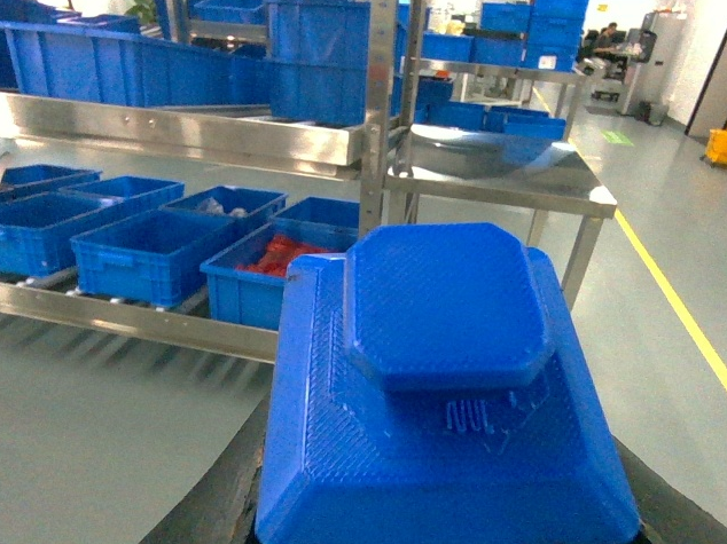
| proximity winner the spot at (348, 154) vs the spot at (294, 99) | spot at (348, 154) |
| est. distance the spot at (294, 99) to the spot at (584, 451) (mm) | 1495 |
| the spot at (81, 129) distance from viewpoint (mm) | 1060 |
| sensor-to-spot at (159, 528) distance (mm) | 65 |
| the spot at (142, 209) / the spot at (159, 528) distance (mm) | 1974 |
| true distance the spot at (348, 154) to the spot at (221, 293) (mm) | 546 |
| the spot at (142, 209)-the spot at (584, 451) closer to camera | spot at (584, 451) |
